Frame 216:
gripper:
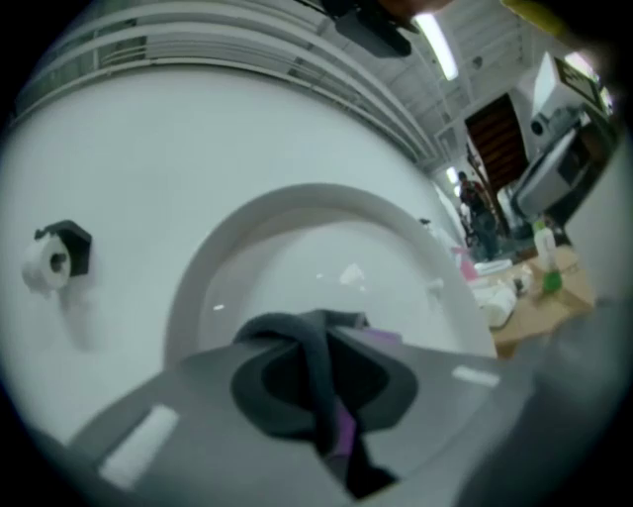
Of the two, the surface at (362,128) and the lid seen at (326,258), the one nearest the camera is the lid seen at (326,258).
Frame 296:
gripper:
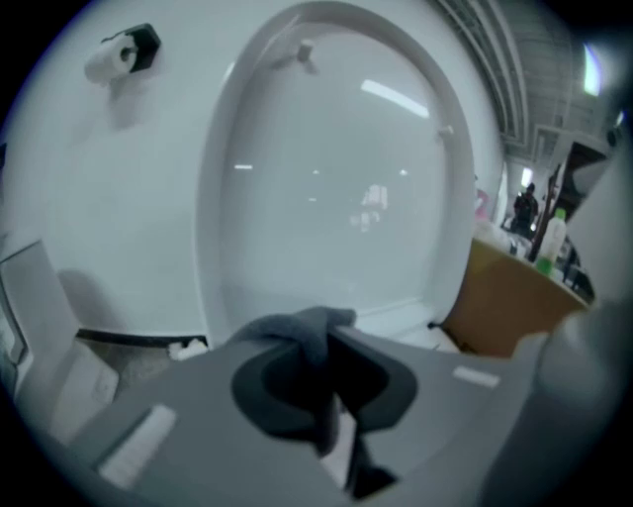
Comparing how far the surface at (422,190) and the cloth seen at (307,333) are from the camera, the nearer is the cloth seen at (307,333).
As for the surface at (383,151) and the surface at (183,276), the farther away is the surface at (183,276).
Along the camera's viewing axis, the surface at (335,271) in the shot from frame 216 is 15 centimetres out.
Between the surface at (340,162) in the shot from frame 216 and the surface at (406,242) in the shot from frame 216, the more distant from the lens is the surface at (340,162) in the shot from frame 216.
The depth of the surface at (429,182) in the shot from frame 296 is 19 centimetres.
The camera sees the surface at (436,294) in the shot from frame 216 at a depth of 18 centimetres.
